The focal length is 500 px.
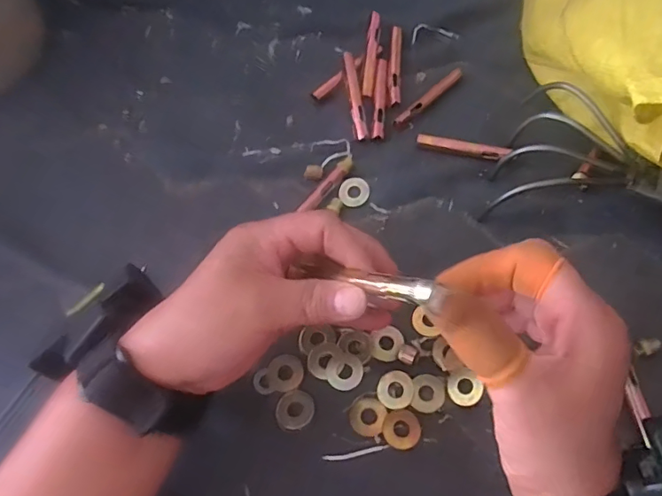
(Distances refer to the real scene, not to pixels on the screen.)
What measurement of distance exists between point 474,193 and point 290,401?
0.212 meters

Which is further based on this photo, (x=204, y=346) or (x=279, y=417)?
(x=279, y=417)

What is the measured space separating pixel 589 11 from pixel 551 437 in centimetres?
29.6

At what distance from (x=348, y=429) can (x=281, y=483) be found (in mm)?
51

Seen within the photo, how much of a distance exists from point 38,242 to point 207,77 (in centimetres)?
19.6

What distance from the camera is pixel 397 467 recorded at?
0.308m

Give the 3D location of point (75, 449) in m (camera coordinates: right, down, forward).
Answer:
(-0.116, 0.092, 0.239)

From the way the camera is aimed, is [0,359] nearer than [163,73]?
Yes

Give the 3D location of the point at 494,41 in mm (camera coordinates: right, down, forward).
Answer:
(153, -194, 462)

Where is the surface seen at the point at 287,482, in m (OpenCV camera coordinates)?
(-0.026, 0.142, 0.307)

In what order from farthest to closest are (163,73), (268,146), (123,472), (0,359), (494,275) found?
(163,73)
(268,146)
(0,359)
(123,472)
(494,275)

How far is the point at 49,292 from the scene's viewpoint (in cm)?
38.2

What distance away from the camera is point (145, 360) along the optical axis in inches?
9.62

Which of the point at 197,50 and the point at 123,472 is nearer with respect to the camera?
the point at 123,472

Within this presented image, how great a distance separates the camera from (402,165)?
1.353 ft

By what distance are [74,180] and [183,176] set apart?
84mm

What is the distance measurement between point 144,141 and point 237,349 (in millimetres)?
259

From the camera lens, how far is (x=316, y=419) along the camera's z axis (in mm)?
325

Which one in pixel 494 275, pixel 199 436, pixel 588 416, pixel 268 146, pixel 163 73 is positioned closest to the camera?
pixel 588 416

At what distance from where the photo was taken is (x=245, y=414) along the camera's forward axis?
13.03 inches

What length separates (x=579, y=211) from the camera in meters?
0.385

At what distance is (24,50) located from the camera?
48.0 cm

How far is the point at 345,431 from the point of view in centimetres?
31.8
